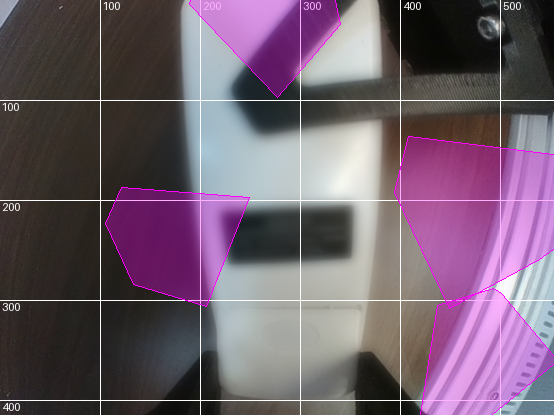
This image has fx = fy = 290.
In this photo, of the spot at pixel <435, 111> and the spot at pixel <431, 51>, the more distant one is the spot at pixel <431, 51>.
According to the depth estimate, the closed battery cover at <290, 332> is 87 mm from the camera.
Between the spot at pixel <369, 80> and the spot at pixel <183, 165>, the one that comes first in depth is the spot at pixel <369, 80>.
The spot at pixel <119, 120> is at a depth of 218 mm.
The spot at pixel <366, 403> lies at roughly 77 mm from the camera.
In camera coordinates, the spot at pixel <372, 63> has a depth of 62 mm.
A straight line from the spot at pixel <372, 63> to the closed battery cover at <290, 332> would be 80 mm long.
